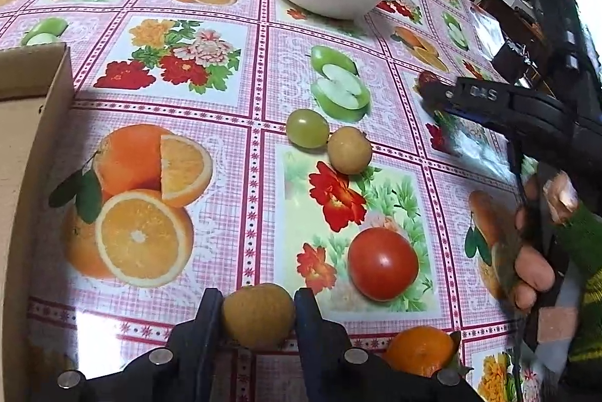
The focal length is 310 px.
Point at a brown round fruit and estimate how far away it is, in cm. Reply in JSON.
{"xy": [260, 313], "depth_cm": 10.9}
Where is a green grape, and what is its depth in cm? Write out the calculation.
Pixel: (307, 128)
Endpoints: (286, 123), (329, 134)
Apparent size = sqrt((329 - 286)^2 + (134 - 123)^2) = 44 px
Actual size: about 2.5 cm
Depth = focal length * actual size / apparent size = 310 * 2.5 / 44 = 17.6 cm
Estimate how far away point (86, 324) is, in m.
0.11
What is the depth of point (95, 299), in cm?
11.7
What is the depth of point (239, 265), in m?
0.14
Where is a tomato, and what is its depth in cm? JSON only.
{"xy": [383, 263], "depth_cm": 12.7}
